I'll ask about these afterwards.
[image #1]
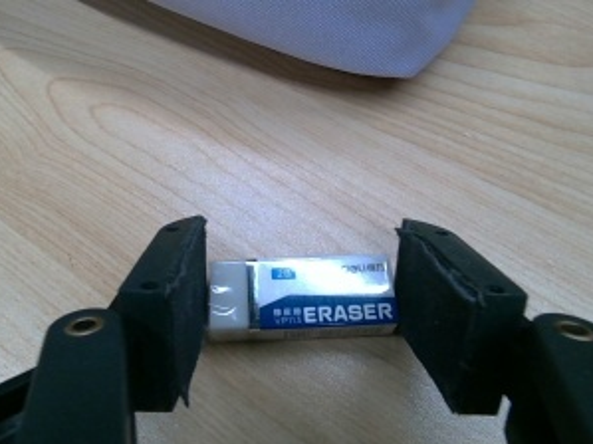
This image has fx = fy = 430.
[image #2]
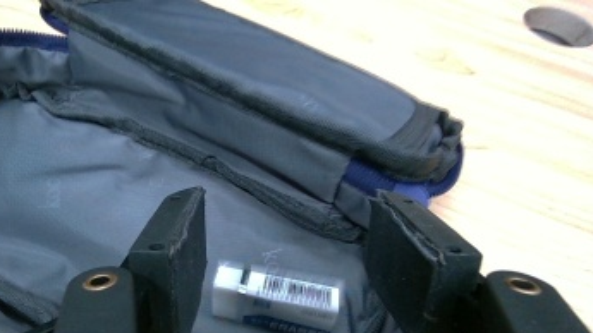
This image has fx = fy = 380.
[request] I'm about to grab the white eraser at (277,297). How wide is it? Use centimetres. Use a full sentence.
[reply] A gripper closing on the white eraser at (277,297) needs an opening of about 2.2 centimeters.
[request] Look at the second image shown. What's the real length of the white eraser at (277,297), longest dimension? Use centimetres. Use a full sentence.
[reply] The physical length of the white eraser at (277,297) comes to roughly 4.3 centimeters.
